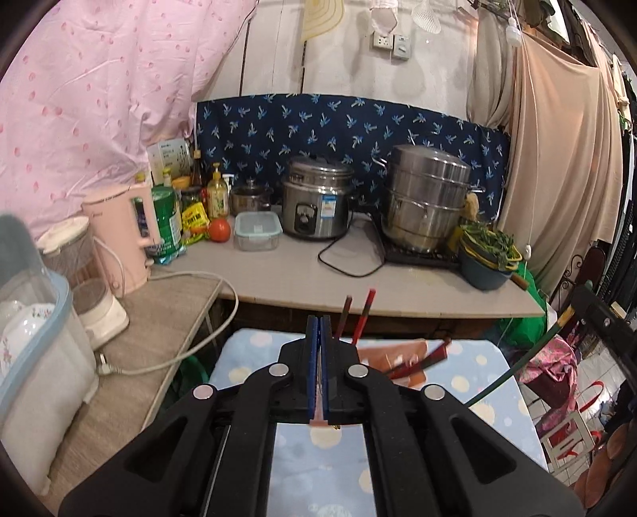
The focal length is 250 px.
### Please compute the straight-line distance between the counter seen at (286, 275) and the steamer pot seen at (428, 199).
around 461 mm

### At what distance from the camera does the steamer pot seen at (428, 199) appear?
around 651 mm

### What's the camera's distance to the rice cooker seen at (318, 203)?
around 761 mm

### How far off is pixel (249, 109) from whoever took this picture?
around 866 mm

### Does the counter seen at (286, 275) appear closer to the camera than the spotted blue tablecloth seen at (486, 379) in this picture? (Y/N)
N

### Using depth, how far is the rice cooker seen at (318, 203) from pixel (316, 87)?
around 600 mm

